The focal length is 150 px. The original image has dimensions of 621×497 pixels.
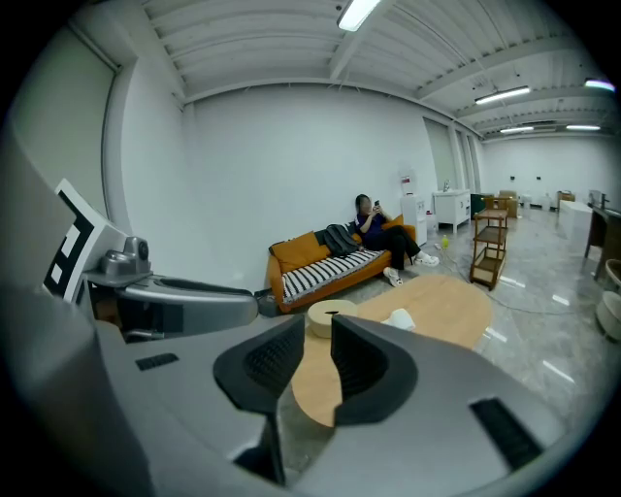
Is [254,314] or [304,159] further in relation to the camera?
[304,159]

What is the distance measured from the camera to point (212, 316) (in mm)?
78

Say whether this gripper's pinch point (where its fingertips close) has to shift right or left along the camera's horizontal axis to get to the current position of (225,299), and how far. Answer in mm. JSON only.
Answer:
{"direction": "left", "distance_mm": 53}

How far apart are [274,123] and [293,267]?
68.48 inches

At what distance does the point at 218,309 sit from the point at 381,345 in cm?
10.0

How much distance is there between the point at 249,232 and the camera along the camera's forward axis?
160.7 centimetres

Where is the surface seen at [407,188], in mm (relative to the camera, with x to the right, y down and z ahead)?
(1472, -890, 1999)

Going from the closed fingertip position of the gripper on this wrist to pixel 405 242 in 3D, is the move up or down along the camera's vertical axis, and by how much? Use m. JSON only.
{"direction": "up", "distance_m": 0.079}

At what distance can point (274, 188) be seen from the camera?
1598 mm

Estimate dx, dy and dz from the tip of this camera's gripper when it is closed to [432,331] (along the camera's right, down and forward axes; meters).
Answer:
(0.474, 0.291, 0.324)

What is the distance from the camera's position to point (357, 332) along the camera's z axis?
7.7 centimetres

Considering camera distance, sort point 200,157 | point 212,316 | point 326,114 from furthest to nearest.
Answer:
point 326,114 > point 200,157 > point 212,316

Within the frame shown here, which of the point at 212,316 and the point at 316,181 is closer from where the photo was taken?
the point at 212,316

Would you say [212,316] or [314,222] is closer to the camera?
[212,316]

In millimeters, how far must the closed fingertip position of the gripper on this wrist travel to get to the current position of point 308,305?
1412

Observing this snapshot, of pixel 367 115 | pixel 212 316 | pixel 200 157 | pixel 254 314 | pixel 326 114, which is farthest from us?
pixel 367 115

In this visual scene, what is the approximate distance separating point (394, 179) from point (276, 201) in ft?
6.092

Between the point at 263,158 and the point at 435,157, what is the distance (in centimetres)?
340.9

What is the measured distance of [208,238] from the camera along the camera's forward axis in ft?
4.826

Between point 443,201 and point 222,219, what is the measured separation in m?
3.632

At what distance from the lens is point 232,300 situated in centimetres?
9.0

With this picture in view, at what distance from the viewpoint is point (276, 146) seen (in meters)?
1.506

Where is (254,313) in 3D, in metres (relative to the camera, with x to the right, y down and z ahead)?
(-0.046, 0.053, 0.102)

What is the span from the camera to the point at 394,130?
6.229 feet

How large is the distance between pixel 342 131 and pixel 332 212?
3.777 ft

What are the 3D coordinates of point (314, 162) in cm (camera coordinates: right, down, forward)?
(0.8, -102.6, 167.1)

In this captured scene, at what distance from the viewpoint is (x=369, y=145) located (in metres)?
1.825
